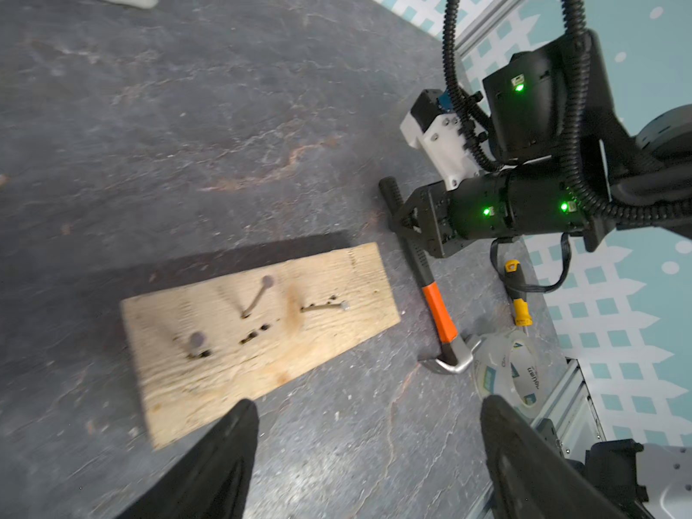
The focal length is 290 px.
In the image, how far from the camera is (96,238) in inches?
8.10

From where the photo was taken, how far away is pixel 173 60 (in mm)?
266

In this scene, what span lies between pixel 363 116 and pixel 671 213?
0.334 m

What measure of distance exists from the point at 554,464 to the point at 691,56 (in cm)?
69.4

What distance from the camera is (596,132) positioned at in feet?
0.557

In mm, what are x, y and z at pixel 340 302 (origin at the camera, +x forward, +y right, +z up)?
(250, -4, -33)

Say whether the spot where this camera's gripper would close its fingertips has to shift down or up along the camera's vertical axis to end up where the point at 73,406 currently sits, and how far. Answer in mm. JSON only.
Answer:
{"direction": "down", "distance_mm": 30}

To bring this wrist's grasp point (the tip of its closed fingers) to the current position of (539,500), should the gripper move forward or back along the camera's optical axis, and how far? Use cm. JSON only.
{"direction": "back", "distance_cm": 3.3}

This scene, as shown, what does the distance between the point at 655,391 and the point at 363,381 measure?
0.593 m

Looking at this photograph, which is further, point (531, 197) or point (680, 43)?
point (680, 43)

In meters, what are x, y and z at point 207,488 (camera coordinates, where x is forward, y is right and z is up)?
(0.073, -0.032, -0.051)

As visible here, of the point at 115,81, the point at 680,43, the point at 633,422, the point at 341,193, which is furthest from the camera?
the point at 633,422

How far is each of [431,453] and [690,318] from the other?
1.671 feet

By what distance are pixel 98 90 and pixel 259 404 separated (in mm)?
252

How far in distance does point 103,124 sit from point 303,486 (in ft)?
0.973

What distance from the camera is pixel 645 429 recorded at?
1.673ft

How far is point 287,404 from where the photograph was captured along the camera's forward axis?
0.245 metres

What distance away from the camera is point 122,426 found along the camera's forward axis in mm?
190

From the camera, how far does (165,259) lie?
0.225 metres

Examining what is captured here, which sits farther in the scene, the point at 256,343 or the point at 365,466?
the point at 365,466

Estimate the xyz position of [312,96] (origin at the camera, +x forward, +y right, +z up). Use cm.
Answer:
(35.0, -3.9, 18.4)

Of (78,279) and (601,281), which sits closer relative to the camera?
(78,279)

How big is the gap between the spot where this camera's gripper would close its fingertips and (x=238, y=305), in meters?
0.136

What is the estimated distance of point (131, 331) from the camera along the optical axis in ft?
0.562

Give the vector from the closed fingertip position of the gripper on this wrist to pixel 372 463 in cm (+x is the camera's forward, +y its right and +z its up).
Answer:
(17.7, 1.8, -12.9)

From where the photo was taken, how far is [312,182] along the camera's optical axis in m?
0.317

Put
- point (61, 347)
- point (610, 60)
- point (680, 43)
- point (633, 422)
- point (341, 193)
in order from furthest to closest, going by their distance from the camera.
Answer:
point (633, 422), point (610, 60), point (680, 43), point (341, 193), point (61, 347)
